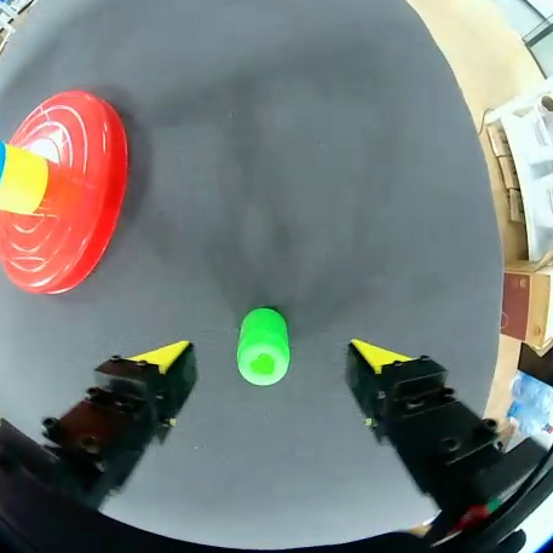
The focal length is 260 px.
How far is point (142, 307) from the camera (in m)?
0.15
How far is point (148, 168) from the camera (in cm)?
15.1
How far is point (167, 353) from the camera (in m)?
0.09
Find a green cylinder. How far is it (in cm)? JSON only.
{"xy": [263, 344], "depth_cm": 10.9}
